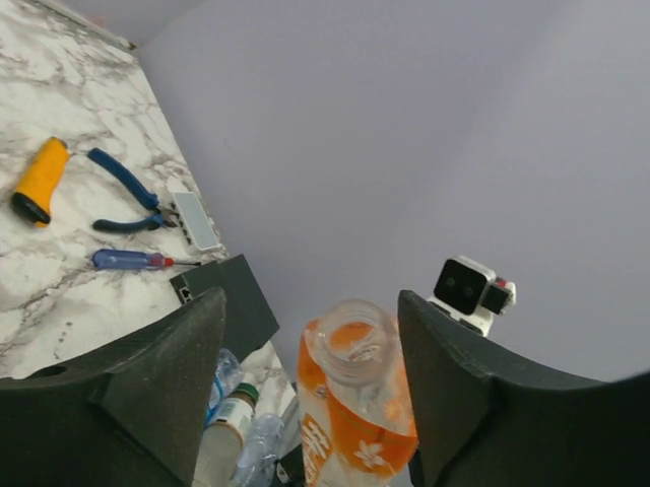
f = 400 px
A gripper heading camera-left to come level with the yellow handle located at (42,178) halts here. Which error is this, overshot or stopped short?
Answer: stopped short
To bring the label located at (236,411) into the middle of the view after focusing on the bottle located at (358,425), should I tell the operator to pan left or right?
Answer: left
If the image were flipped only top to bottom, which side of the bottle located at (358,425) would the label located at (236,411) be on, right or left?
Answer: left
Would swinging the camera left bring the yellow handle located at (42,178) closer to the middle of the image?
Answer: yes
